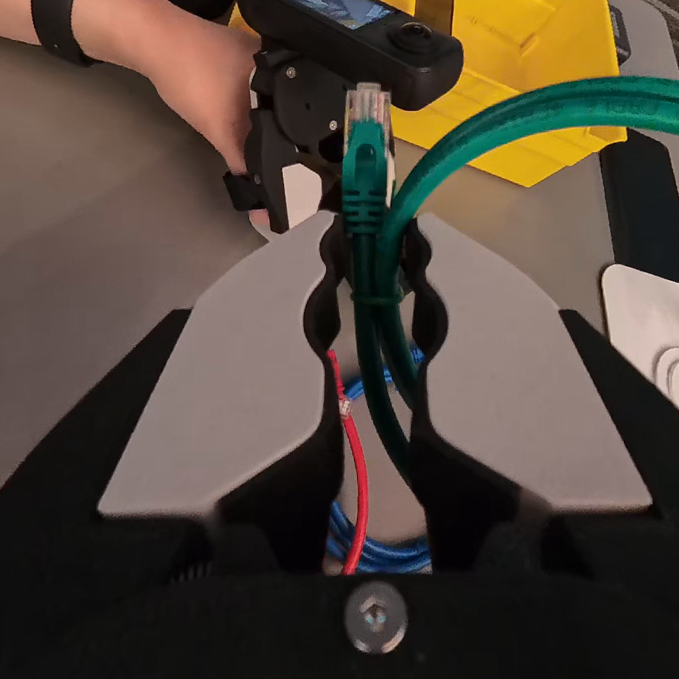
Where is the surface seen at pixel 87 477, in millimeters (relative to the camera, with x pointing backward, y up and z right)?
(-74, -16, -31)

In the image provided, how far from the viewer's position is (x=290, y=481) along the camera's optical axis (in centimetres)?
7.4

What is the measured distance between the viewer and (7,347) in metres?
0.286

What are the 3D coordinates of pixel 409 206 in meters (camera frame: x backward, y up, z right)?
(-0.121, 0.032, 0.017)

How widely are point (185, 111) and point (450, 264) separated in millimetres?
241

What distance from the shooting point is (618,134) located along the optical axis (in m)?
0.358

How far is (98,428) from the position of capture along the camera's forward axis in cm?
8.0

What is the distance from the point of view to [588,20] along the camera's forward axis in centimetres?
41.5

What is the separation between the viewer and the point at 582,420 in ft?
0.246

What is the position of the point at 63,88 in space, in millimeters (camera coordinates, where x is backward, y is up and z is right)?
(-327, 162, -174)

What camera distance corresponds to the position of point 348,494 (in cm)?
33.1

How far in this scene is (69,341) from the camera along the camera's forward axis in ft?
0.973

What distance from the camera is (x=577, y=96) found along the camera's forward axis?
0.324 ft
